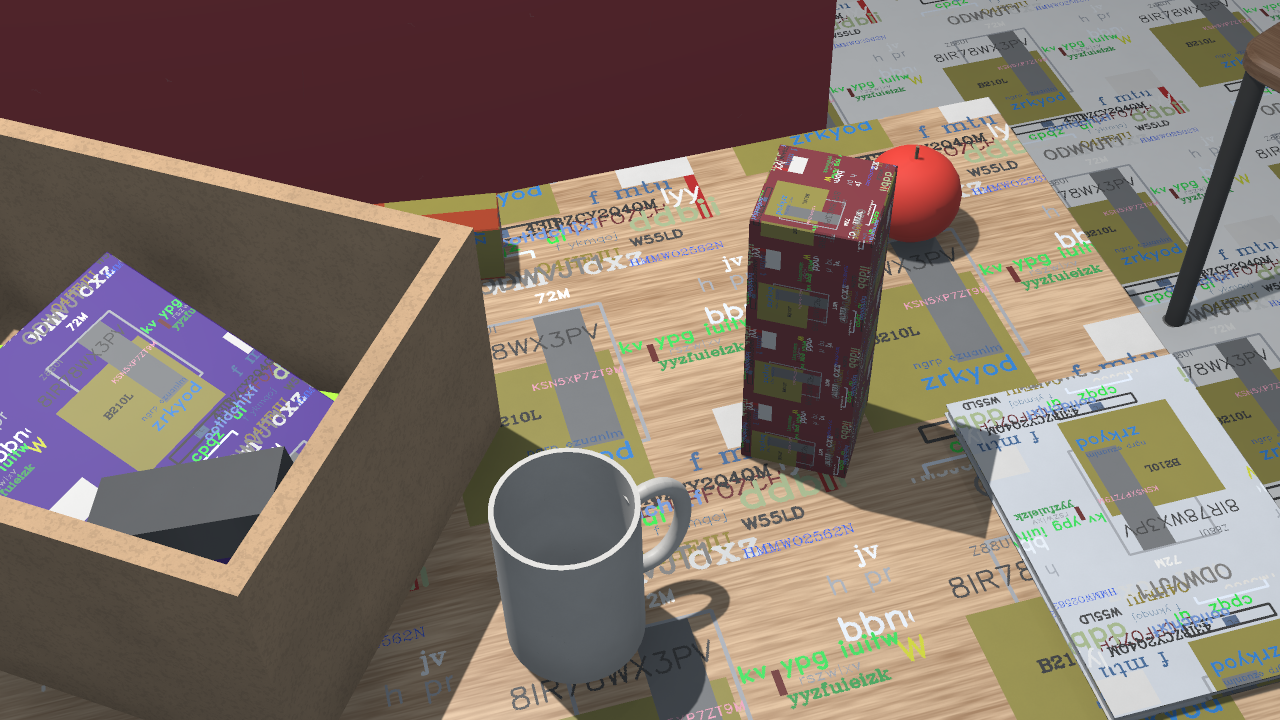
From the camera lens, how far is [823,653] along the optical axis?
0.852m

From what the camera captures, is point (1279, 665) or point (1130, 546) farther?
point (1130, 546)

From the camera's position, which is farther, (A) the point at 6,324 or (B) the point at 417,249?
(A) the point at 6,324

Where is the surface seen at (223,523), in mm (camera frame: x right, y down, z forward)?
(-213, 83, 772)

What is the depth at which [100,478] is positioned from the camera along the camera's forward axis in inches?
33.19

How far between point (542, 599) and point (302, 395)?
205 mm

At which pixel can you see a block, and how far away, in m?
[193,501], 0.785 m

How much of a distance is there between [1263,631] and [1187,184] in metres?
1.643

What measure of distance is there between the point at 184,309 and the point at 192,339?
2.2 centimetres

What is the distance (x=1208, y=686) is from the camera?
2.695ft

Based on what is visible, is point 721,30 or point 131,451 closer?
point 131,451

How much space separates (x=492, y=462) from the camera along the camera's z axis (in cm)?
95.2

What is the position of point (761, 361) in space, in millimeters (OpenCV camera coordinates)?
(71, 1, 882)

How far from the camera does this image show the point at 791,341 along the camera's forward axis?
2.829 ft

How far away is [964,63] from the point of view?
257.5 cm

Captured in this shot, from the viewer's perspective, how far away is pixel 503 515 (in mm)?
816

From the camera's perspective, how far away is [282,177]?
149.2 centimetres

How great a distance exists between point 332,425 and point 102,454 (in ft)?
0.590
